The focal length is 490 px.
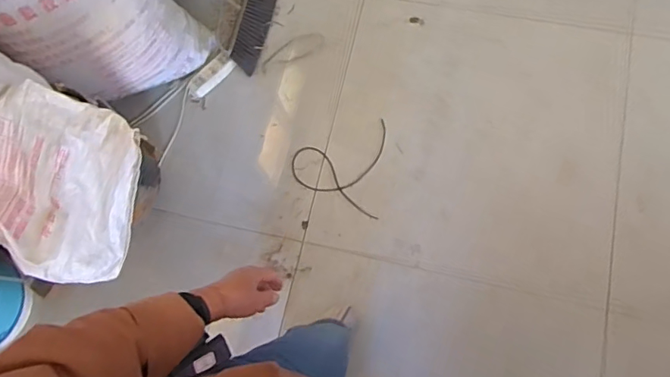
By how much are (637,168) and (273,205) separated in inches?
41.38

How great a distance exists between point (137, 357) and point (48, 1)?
1.02m

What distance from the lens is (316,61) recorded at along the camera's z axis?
1.56 meters

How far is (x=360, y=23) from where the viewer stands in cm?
157.3

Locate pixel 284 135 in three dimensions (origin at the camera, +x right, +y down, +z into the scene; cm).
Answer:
(-15.2, -16.2, 149.0)

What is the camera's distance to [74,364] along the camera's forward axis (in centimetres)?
37.7

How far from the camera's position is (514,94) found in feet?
4.85

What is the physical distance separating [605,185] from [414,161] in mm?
540

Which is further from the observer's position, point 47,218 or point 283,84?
point 283,84

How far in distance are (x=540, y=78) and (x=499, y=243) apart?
1.702 ft

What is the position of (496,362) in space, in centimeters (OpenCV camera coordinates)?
(44.8, 48.3, 137.0)

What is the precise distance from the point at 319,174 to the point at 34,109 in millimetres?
745

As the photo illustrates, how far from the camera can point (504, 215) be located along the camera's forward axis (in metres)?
1.39

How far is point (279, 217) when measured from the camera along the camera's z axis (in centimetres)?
144.5

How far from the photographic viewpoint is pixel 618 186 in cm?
135.9

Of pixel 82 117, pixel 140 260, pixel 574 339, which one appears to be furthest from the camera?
pixel 140 260

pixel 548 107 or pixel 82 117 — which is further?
pixel 548 107

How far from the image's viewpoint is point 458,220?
1.38 m

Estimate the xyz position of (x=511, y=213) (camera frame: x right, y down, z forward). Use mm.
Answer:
(503, 71, 1393)

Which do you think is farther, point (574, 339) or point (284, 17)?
point (284, 17)

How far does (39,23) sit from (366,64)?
880 mm

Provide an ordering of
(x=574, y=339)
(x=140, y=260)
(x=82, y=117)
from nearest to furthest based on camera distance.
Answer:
1. (x=82, y=117)
2. (x=574, y=339)
3. (x=140, y=260)

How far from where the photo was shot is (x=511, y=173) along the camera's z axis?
143.0cm
